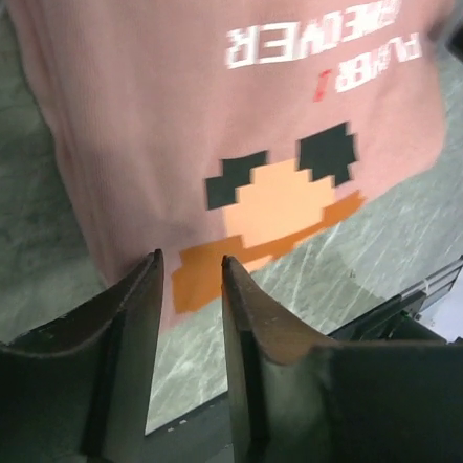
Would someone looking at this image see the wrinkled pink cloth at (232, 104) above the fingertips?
yes

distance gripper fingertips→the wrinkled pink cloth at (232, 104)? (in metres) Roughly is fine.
roughly 0.06 metres

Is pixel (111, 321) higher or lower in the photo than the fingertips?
lower

